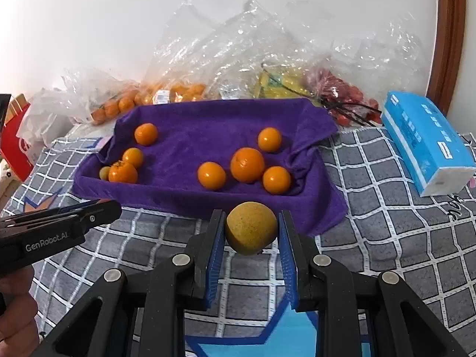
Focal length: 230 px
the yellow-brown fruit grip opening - 27 mm
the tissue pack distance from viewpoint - 207 mm
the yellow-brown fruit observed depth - 105 mm
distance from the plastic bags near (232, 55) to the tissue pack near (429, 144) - 360 mm
